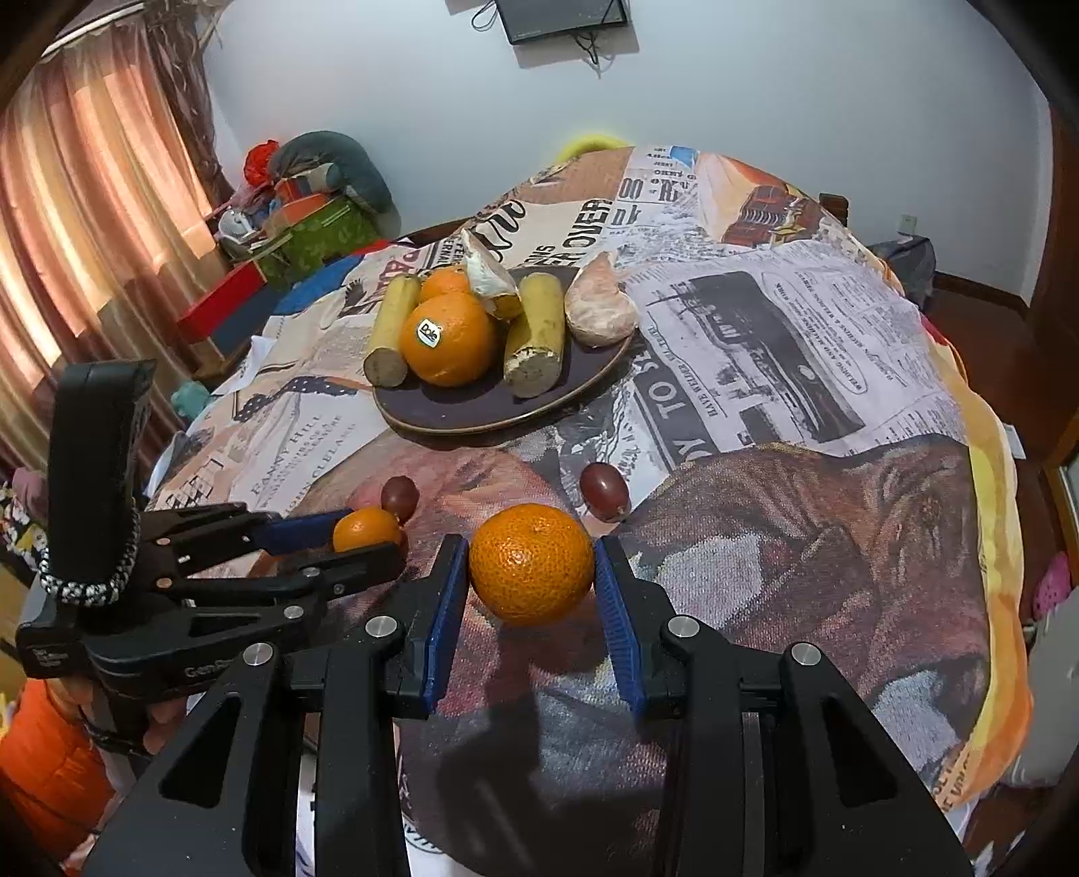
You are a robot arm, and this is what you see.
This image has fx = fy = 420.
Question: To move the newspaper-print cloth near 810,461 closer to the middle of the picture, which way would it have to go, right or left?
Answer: left

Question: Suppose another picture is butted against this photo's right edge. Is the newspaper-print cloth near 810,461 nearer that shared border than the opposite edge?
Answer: yes

